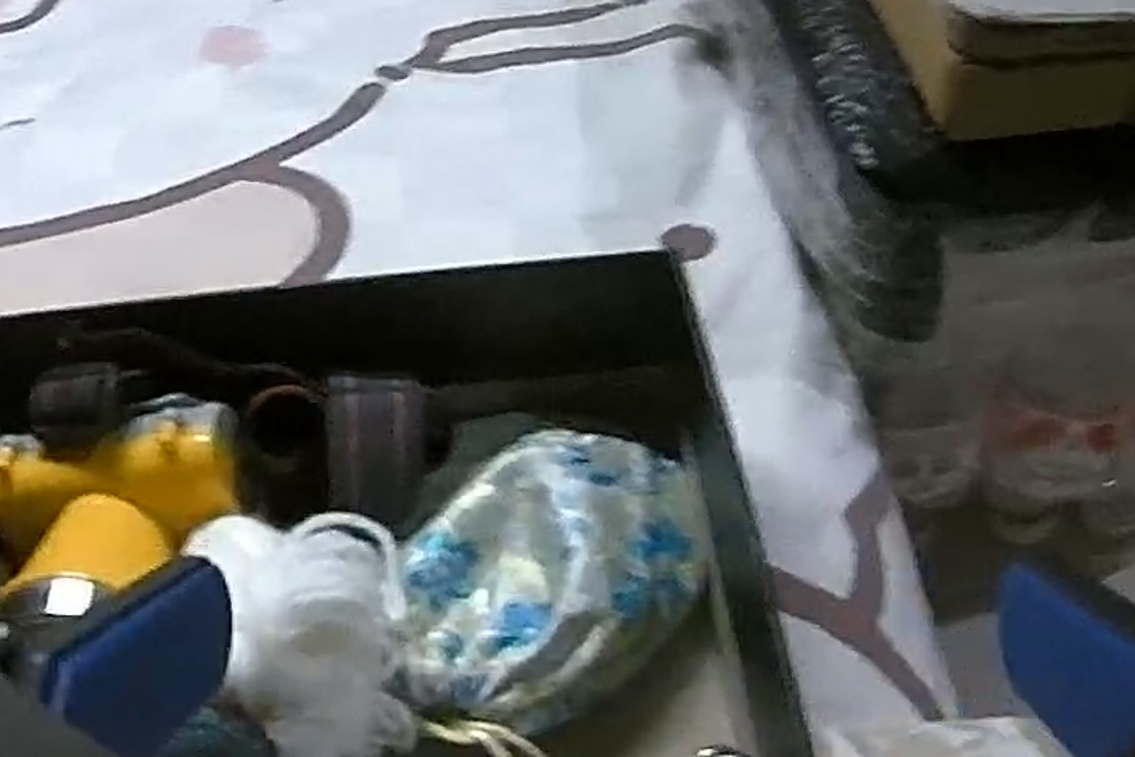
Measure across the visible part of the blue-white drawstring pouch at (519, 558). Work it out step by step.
Physical size ≈ 6.2 cm
Edge pixels: (455, 494), (633, 672)
Apparent size = sqrt((633 - 455)^2 + (672 - 494)^2) = 252 px
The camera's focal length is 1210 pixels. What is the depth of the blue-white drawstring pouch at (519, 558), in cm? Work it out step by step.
Depth = focal length * physical size / apparent size = 1210 * 6.2 / 252 = 29.8 cm
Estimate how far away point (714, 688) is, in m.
0.293
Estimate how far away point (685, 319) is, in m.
0.313
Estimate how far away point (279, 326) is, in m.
0.308
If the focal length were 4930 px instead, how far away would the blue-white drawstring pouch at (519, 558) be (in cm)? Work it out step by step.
Depth = focal length * physical size / apparent size = 4930 * 6.2 / 252 = 121.3 cm
